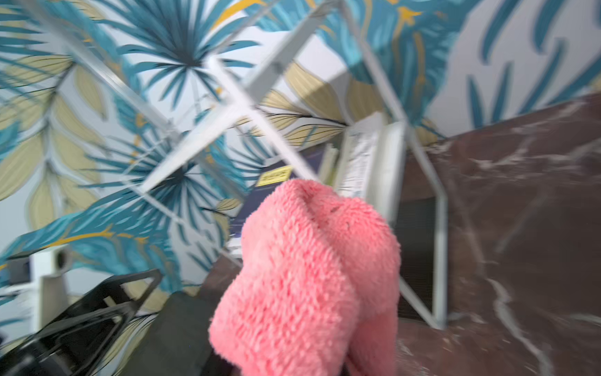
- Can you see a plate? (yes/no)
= no
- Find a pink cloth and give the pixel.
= <314, 273>
